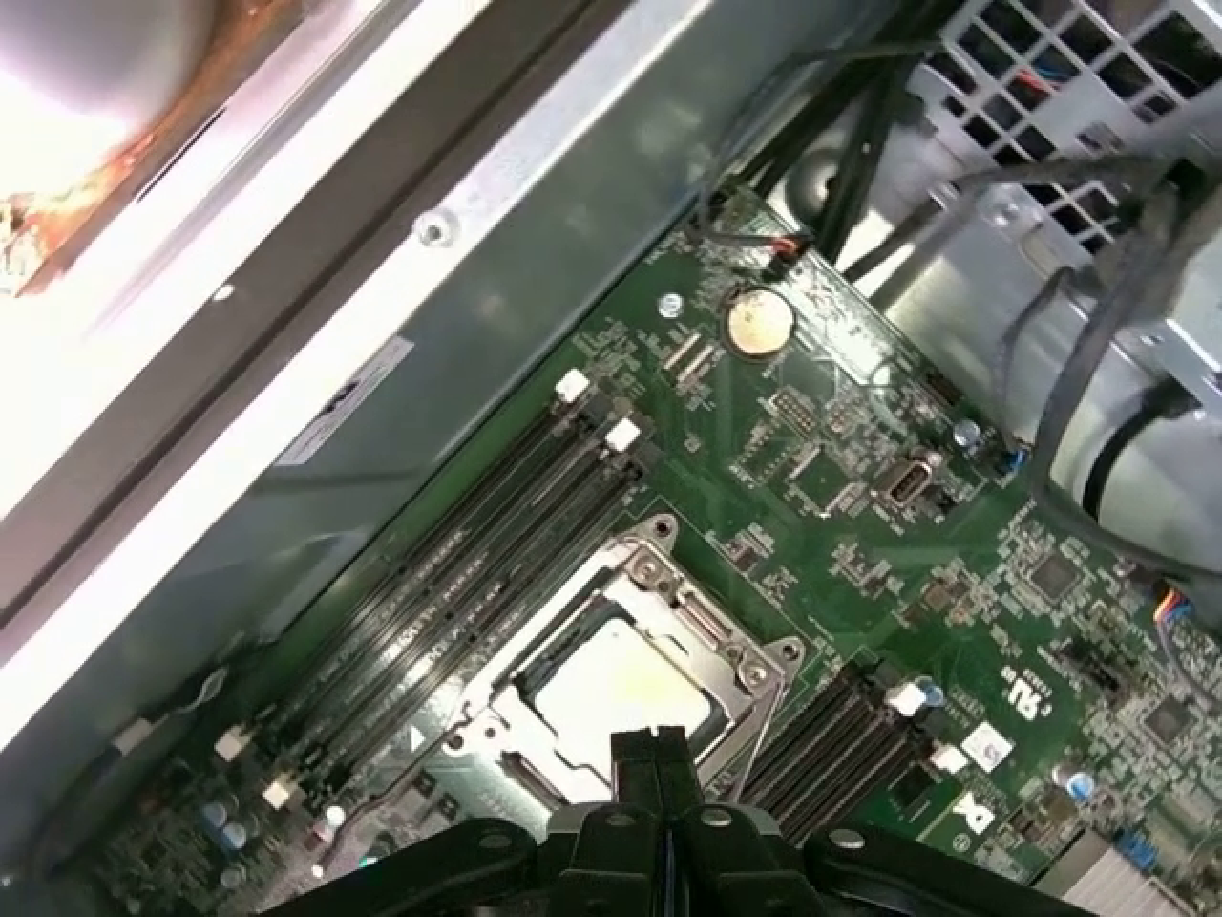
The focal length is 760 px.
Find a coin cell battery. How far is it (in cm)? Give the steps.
Position in the image: (758, 321)
Endpoints: (724, 323), (795, 323)
Span in pixels = 795 - 724 = 71 px
Actual span ≈ 2.1 cm
Distance from the camera = focal length * actual span / span in pixels = 760 * 2.1 / 71 = 22.5 cm
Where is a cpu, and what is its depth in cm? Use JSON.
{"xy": [621, 690], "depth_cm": 23.0}
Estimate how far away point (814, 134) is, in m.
0.251
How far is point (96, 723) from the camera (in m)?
0.167
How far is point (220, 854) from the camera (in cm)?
24.0
